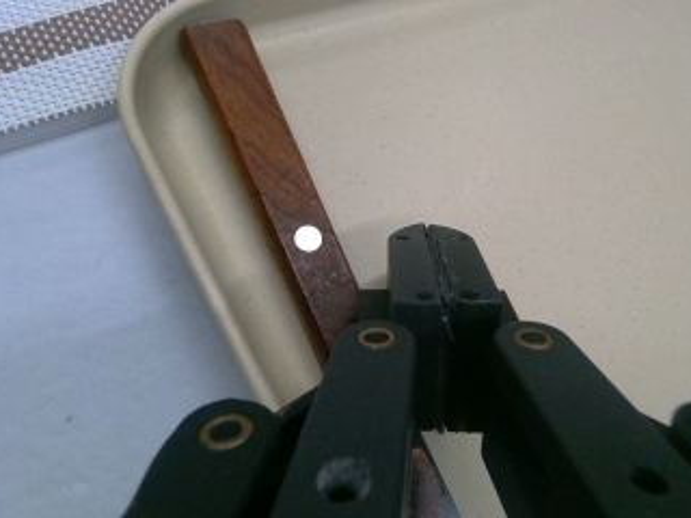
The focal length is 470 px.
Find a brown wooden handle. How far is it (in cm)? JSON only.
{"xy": [217, 42], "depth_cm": 11.4}
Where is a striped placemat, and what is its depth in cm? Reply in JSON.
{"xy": [20, 59], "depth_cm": 10.8}
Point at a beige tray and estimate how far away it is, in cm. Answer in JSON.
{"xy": [605, 134], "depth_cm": 14.8}
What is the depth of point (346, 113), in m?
0.125
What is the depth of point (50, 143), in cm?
10.6
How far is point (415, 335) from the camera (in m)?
0.079
